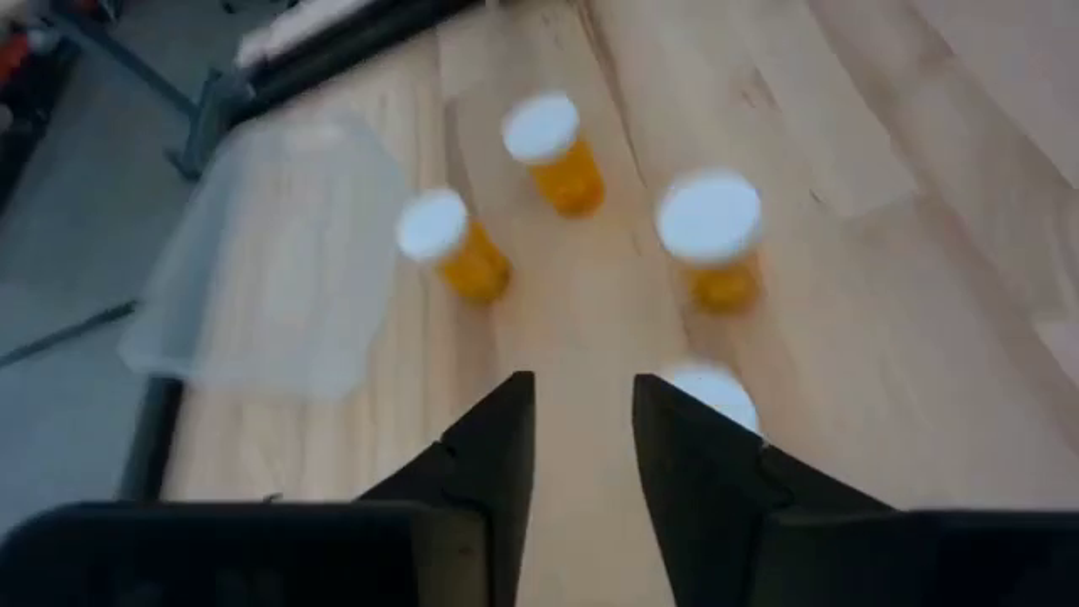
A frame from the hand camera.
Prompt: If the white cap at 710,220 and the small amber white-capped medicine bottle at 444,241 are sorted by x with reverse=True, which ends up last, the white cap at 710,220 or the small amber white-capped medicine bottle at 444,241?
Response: The small amber white-capped medicine bottle.

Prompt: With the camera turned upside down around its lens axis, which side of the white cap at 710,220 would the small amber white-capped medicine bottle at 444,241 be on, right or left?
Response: Right.

